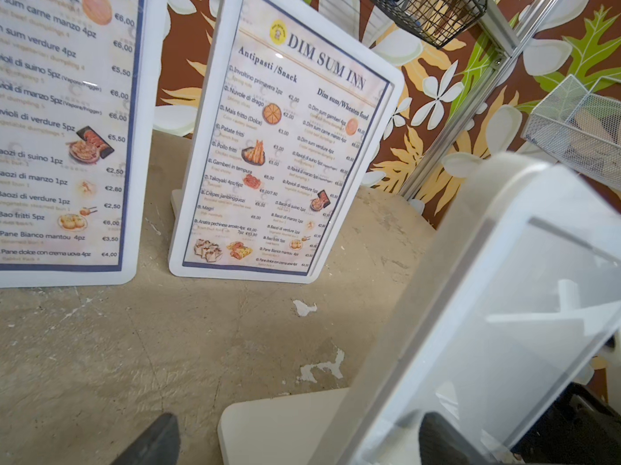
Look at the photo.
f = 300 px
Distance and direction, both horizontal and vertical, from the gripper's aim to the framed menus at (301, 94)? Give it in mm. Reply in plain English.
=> 2 millimeters to the left and 93 millimeters up.
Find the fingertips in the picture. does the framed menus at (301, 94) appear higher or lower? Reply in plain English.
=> The framed menus at (301, 94) is higher in the picture.
